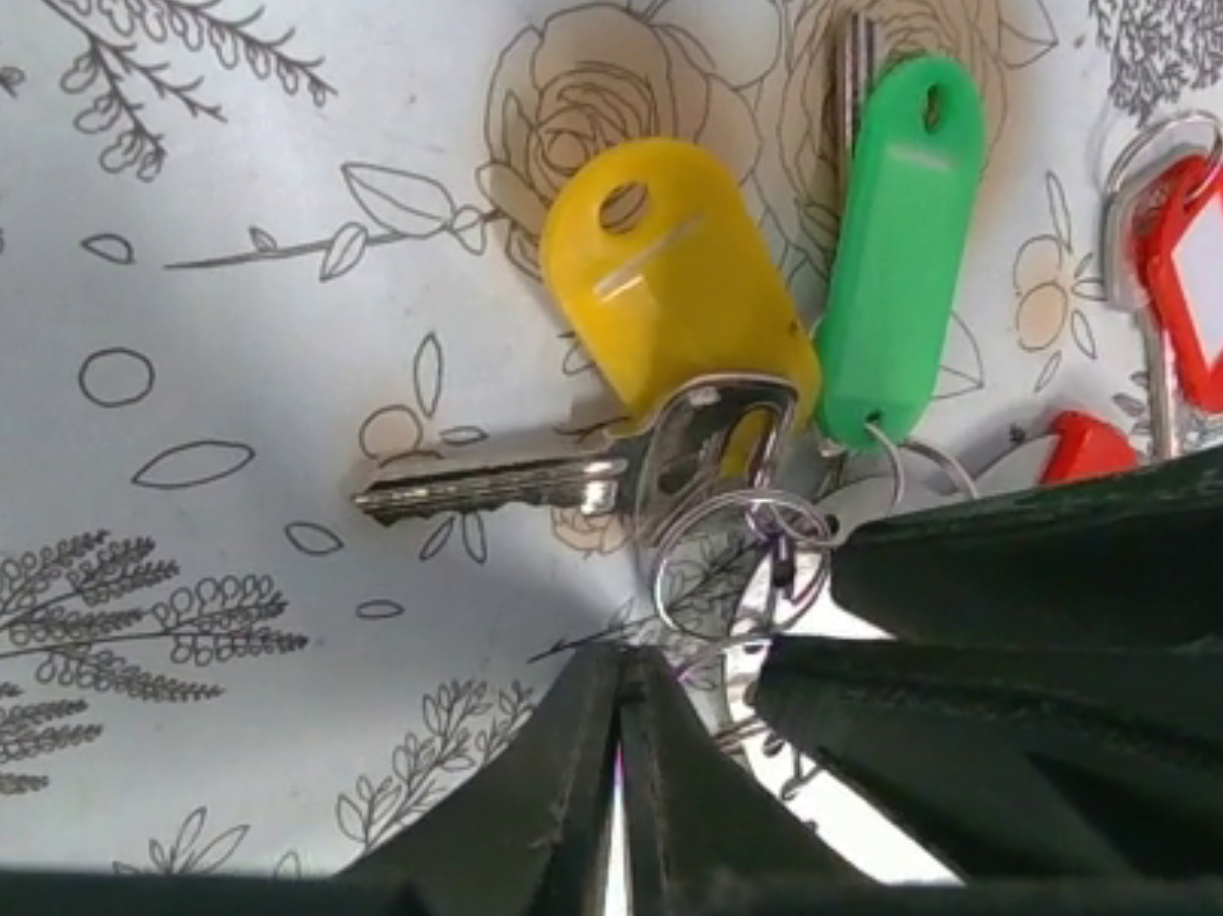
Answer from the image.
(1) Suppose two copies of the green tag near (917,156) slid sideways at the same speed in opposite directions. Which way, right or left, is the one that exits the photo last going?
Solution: left
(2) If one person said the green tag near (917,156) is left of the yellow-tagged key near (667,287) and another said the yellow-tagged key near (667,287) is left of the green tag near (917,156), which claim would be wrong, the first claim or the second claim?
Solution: the first claim
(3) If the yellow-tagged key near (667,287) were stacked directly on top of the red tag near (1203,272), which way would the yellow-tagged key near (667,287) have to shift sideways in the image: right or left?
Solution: right
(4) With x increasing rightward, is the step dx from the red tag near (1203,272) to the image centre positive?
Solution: no
